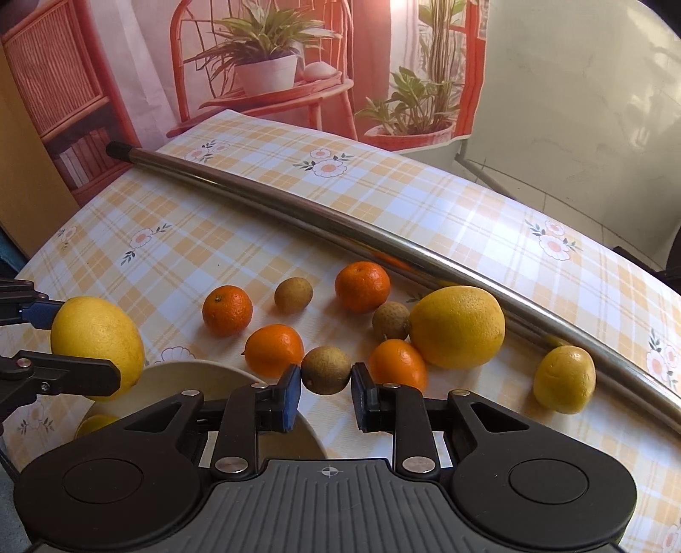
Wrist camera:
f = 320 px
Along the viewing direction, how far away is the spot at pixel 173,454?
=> 5.7 cm
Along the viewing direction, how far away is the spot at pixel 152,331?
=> 24.3 cm
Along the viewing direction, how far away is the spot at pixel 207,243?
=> 29.7 cm
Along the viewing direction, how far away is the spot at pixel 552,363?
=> 16.5 cm
